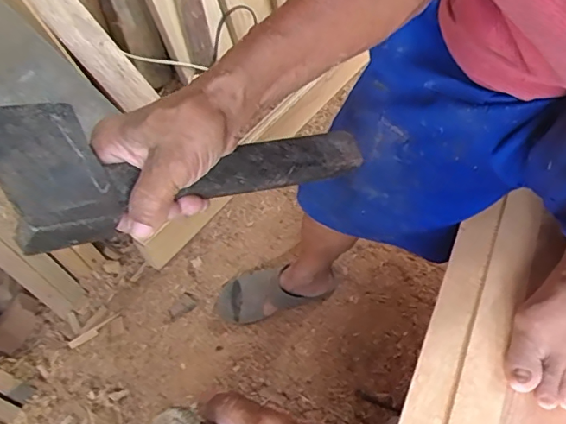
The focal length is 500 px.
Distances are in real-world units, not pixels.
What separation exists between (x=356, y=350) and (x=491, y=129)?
80.6cm

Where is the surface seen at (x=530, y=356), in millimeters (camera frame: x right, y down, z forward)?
(240, 140, 470)

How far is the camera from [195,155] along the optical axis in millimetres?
347

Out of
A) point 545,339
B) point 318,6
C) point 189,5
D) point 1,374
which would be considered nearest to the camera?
point 318,6

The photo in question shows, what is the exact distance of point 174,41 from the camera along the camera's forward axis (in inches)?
56.13

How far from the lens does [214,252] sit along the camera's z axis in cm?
122.8

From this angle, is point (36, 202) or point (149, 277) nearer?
point (36, 202)

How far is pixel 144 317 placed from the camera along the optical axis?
1.16 m

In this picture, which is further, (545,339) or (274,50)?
(545,339)

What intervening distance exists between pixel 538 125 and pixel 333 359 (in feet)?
2.76

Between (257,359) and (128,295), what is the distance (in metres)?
0.34

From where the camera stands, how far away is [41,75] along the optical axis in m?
0.97

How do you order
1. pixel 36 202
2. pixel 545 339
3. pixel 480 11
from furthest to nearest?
pixel 545 339 > pixel 480 11 > pixel 36 202

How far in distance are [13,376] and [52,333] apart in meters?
0.12

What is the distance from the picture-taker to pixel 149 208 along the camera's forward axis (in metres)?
0.34

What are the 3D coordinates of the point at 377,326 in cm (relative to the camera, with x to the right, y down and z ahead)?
(22.4, 27.2, 117.0)

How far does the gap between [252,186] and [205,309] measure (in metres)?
0.81

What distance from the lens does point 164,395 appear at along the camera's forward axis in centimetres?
110.0

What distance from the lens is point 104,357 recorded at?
1.13m

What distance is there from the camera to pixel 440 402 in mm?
477

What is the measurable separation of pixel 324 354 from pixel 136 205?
2.869 ft

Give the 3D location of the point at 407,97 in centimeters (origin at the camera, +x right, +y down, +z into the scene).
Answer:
(13.6, -12.6, 53.6)

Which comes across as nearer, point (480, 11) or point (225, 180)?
point (480, 11)
